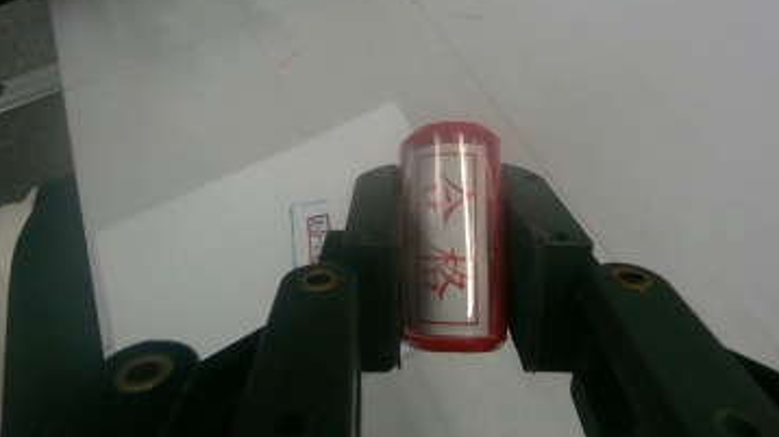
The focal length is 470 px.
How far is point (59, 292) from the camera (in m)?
0.234
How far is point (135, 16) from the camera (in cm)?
28.1
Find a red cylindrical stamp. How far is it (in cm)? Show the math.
Position in the image: (453, 322)
Endpoints: (447, 122), (455, 350)
Size in pixels = sqrt((455 - 447)^2 + (350 - 122)^2) = 228 px
Real size ≈ 4.3 cm
Distance = focal length * real size / size in pixels = 470 * 4.3 / 228 = 8.9 cm
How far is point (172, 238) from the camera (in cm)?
20.7
